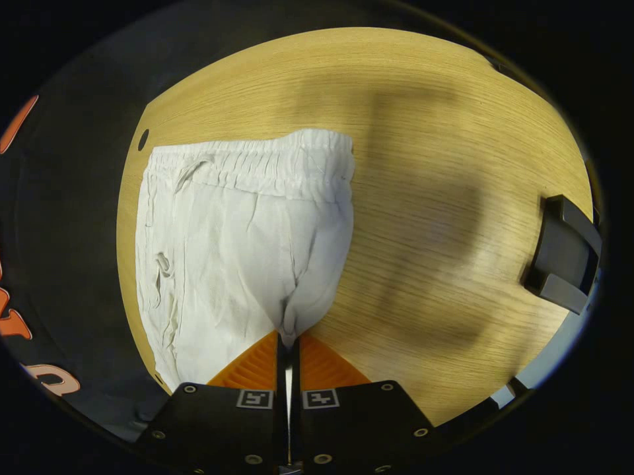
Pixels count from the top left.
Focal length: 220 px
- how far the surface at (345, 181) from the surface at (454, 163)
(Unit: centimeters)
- Best guess: 7.0cm.
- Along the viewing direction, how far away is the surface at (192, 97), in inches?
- I'd say 9.0in.
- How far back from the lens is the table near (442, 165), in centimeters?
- Approximately 10.2cm.
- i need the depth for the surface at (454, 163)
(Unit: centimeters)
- Roughly 9.8cm.
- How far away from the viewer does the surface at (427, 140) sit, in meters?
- It's about 0.104m away.
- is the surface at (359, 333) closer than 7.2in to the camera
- Yep
